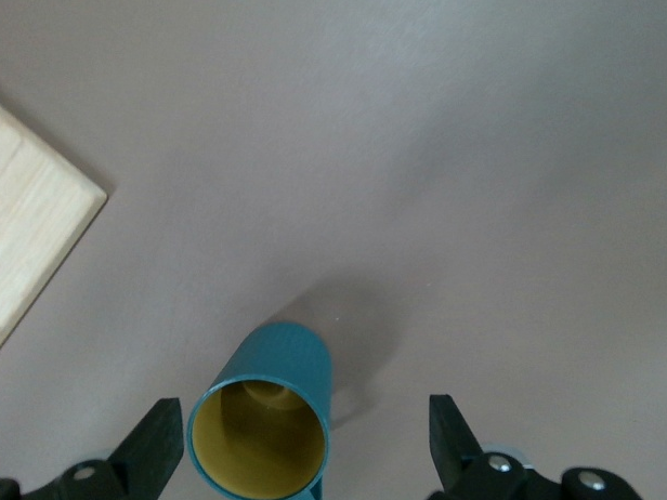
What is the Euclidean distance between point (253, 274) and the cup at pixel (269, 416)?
10.2 cm
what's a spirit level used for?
it's used to check whether a surface is perfectly horizontal or vertical.
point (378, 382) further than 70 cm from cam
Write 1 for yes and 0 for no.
0
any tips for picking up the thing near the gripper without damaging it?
line the jaws up on both sides and close them gently so it doesn't tip over or crack.
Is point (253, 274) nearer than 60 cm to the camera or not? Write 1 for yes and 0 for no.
1
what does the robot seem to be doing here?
it looks like the gripper is moving in to grab the mug.
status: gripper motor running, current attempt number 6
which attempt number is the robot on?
it's on attempt number 6.
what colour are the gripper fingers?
black
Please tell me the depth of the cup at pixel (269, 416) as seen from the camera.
29.7 cm
